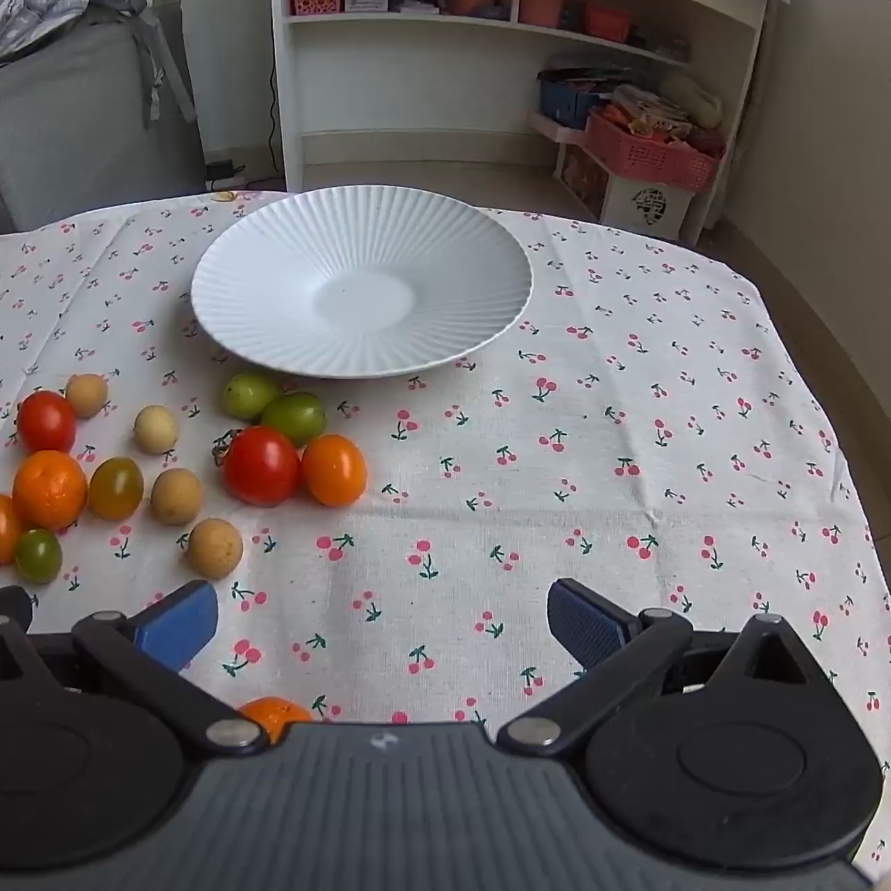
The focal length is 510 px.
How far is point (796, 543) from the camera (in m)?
0.221
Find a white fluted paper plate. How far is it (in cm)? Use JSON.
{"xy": [346, 279], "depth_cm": 33.7}
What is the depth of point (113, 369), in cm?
29.8
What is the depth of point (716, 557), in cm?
22.1
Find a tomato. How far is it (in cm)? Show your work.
Location: (262, 459)
Endpoints: (261, 426), (261, 506)
Size in the image = 506 − 426 = 80 px
Physical size ≈ 3.7 cm
Depth = focal length × physical size / size in the image = 510 × 3.7 / 80 = 23.6 cm
